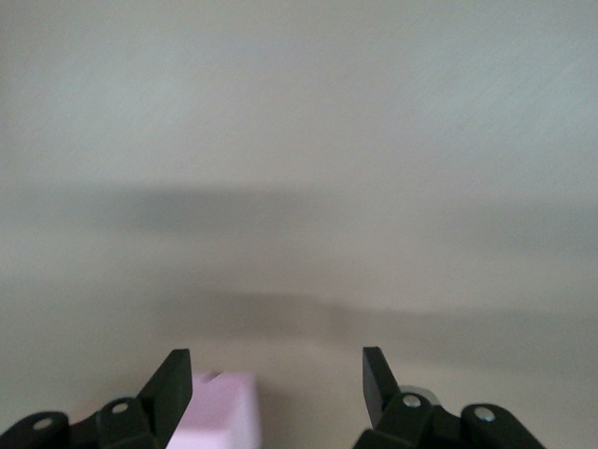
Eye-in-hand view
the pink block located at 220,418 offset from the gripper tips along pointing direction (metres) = 0.051
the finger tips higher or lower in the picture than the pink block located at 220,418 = higher
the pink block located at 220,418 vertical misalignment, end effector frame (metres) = down: 0.065
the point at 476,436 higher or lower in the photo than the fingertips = lower
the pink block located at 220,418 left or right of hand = left
